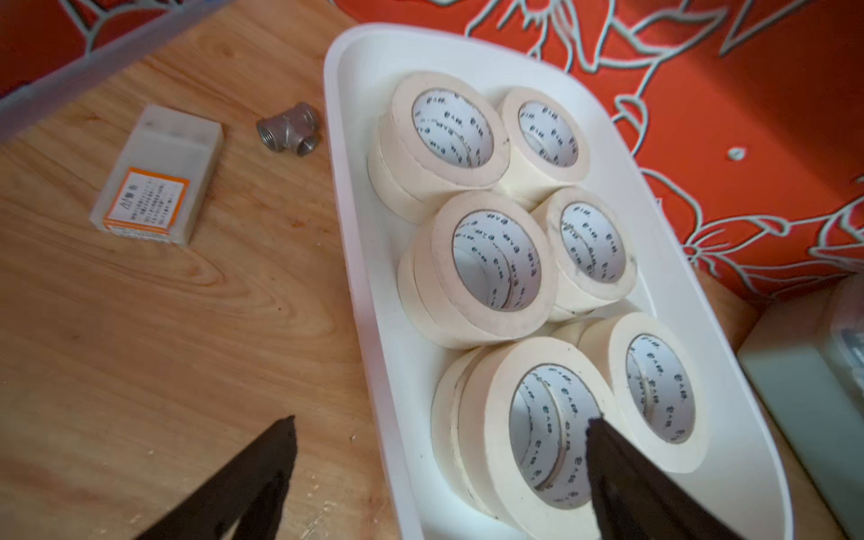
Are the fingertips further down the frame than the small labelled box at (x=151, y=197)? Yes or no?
Yes.
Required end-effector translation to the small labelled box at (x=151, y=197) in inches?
Left 7.7in, up 1.2in, forward 5.5in.
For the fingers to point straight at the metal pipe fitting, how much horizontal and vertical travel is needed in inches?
Left 5.0in, up 2.6in.
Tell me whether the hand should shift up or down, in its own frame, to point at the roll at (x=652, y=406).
Down.
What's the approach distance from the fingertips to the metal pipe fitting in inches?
Roughly 8.7in.
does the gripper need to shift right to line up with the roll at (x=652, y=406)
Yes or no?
Yes.
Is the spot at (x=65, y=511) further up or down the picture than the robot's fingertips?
Down.
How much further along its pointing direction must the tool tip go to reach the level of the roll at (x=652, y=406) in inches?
Roughly 5.1in.
